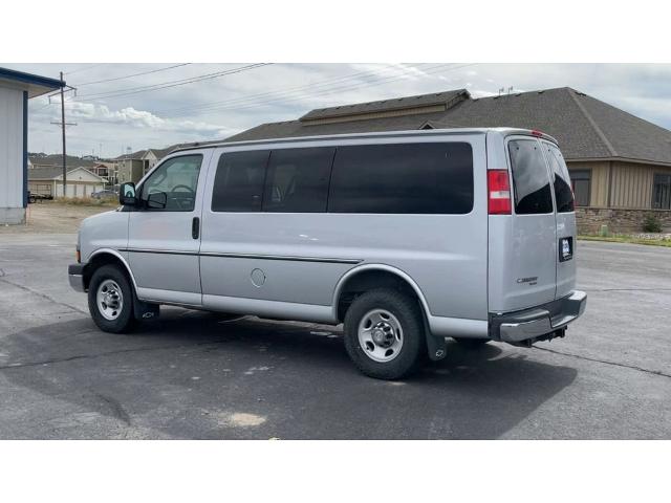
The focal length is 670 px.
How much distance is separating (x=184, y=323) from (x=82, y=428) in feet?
13.2

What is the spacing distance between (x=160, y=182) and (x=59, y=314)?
9.35 ft

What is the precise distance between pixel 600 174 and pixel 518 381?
2698 centimetres

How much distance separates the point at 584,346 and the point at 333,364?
2.97 metres

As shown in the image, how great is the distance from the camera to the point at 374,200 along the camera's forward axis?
239 inches

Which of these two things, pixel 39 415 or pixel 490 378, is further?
pixel 490 378

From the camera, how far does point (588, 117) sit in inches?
1275

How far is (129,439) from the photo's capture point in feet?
15.0

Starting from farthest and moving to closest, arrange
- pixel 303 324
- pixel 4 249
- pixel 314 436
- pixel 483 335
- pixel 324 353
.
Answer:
pixel 4 249, pixel 303 324, pixel 324 353, pixel 483 335, pixel 314 436

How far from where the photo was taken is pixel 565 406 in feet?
17.6

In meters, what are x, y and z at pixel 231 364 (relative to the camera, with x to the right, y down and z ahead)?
(-1.04, 1.12, 6.63)

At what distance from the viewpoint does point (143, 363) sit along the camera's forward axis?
6660mm

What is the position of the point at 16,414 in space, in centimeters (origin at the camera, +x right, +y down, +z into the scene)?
(-241, 123, 503)

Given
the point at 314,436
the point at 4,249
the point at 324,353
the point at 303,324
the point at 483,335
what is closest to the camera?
the point at 314,436

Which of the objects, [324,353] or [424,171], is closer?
[424,171]

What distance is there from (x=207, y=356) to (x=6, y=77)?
23193mm

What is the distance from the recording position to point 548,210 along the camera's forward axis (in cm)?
598

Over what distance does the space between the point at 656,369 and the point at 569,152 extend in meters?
26.0

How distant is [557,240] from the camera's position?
6070 mm

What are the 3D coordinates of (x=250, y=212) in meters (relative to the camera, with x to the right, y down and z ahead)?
(-0.89, -0.41, 6.90)

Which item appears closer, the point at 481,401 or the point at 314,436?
the point at 314,436

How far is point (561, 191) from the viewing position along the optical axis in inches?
249

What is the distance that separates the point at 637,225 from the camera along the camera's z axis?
3156 cm
